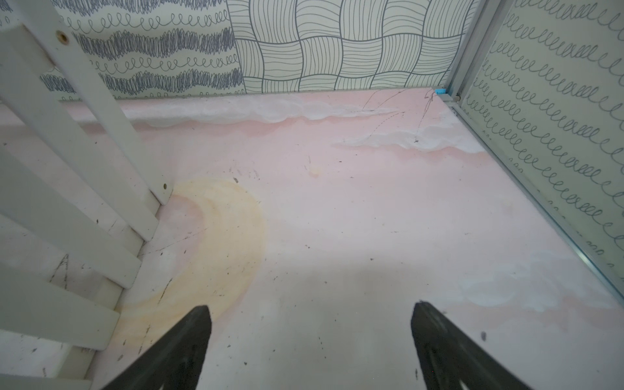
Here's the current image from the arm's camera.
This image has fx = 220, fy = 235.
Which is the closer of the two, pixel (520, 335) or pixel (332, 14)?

pixel (520, 335)

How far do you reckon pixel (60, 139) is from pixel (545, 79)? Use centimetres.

48.3 cm

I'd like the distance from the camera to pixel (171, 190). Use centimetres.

23.7 cm

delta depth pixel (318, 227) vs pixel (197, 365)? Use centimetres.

12.3 cm

